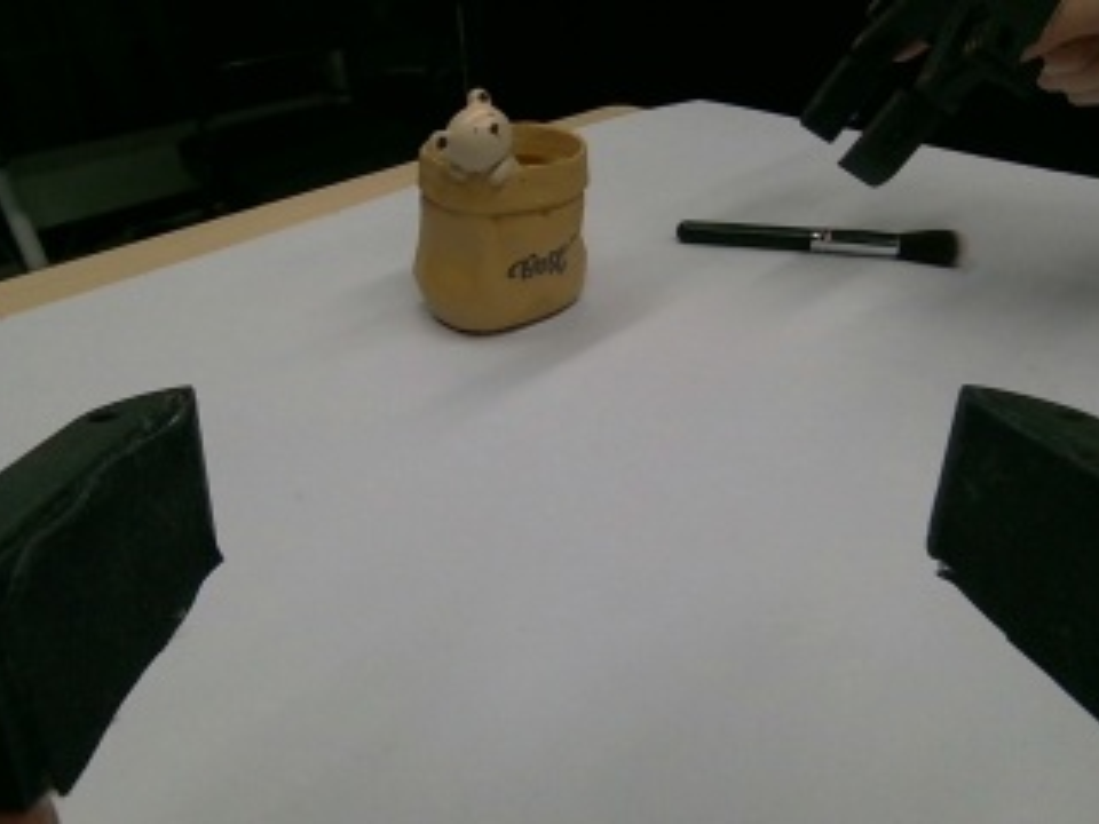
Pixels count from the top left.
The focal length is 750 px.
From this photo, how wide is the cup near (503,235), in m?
0.074 meters.

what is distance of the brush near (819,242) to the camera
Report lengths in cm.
41.8 centimeters.

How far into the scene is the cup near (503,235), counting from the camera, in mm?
328 millimeters.

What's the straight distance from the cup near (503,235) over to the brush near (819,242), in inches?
7.8 inches.

